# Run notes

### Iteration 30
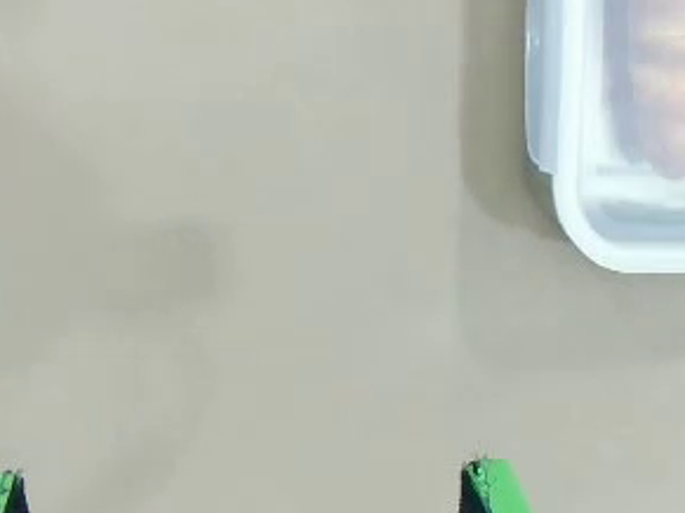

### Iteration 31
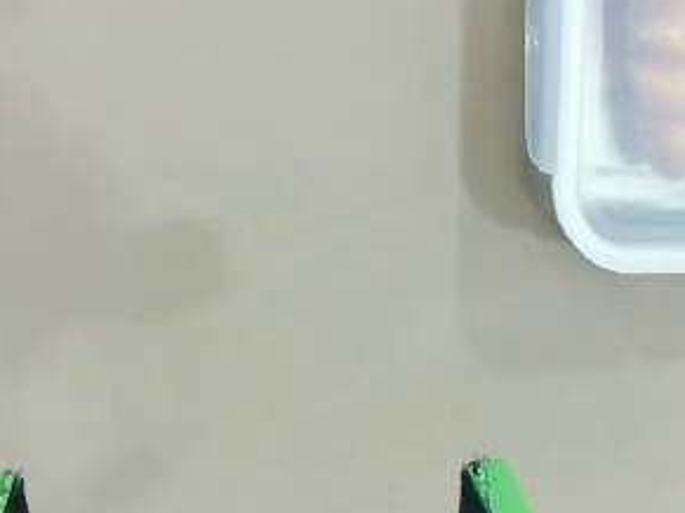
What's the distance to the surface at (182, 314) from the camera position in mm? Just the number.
335

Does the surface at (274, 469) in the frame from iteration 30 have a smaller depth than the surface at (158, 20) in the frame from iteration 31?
no

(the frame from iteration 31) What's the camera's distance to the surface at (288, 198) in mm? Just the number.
332

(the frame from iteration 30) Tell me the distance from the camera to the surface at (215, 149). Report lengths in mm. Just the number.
322

